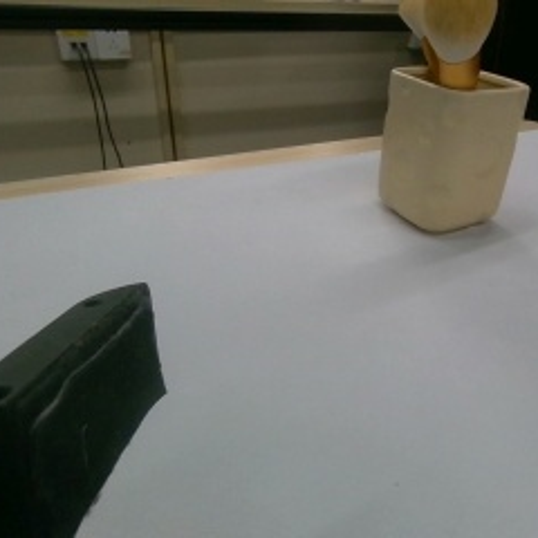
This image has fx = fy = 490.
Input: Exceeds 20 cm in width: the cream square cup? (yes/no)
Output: No.
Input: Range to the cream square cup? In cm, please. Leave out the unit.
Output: 33.0
